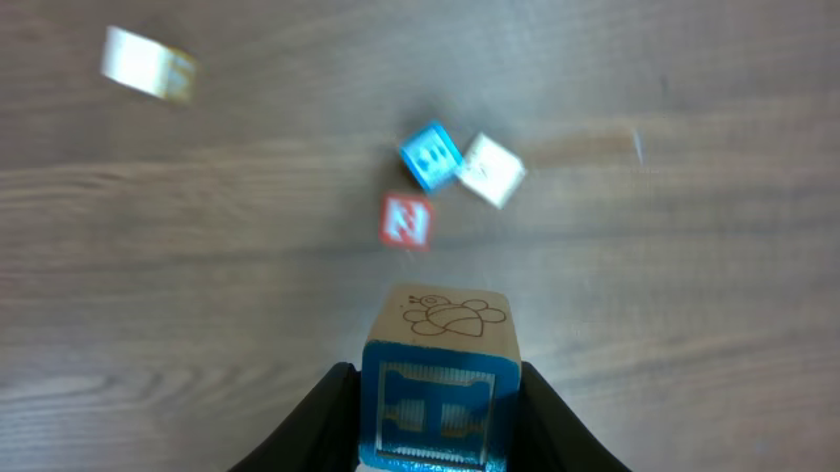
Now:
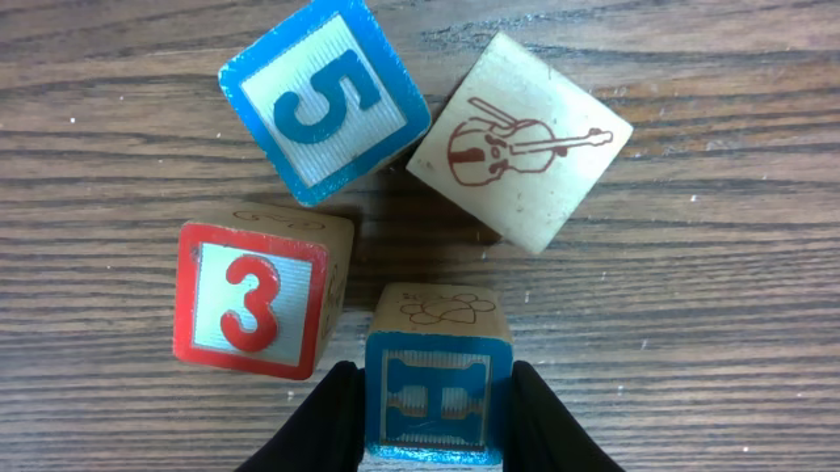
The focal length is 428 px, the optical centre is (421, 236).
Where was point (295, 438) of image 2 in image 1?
on the gripper
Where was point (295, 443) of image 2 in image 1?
on the gripper
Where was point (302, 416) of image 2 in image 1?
on the gripper
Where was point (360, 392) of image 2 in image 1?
on the gripper
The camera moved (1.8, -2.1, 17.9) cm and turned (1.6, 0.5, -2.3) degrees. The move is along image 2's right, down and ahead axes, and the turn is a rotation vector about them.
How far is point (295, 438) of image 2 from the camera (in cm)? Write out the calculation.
Same point in image 1: it moves with the camera, so can't triangulate
Estimated depth: about 6.2 cm
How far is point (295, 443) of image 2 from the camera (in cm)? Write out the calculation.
Same point in image 1: it moves with the camera, so can't triangulate
Estimated depth: about 6.1 cm
